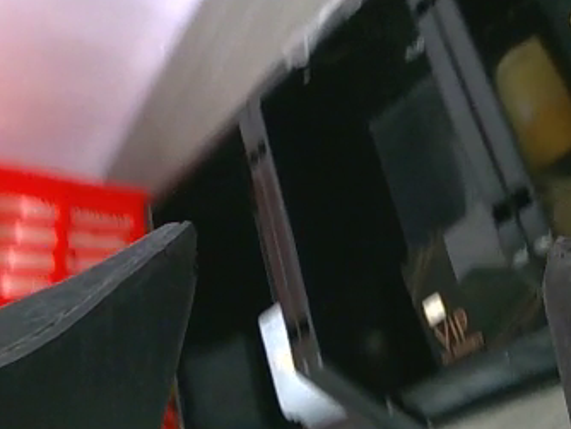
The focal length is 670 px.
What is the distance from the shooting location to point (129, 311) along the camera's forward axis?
117 millimetres

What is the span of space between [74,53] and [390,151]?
357mm

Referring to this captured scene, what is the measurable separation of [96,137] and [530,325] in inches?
20.68

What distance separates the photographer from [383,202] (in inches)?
13.76

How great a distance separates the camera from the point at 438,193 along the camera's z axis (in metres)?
0.326

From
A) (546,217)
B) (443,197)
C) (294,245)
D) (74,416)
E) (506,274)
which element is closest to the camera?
(74,416)

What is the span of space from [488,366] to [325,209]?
0.110 meters

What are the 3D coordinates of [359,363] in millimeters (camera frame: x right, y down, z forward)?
(32, 64, 291)

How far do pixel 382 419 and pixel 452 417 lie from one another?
3.0 cm

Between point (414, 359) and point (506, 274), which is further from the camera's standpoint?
point (414, 359)

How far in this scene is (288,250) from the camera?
304mm

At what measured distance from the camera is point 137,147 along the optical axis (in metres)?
0.617

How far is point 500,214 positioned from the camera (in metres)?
0.214

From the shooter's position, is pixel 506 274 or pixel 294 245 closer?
pixel 506 274

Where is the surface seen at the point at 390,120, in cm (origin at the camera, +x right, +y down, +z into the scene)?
(5.7, -5.1, 35.5)

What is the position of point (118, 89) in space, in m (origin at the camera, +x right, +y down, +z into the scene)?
(-0.154, -0.117, 0.645)

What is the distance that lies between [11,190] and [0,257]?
0.126 ft

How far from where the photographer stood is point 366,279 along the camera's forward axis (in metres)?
0.317

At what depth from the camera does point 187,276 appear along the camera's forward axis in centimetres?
15.1

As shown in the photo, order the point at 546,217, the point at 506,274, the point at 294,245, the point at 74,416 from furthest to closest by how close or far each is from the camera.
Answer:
the point at 294,245
the point at 506,274
the point at 546,217
the point at 74,416

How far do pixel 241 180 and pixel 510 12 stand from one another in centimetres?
17.7

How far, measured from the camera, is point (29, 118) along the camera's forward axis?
2.109 ft

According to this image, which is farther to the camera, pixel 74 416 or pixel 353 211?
pixel 353 211
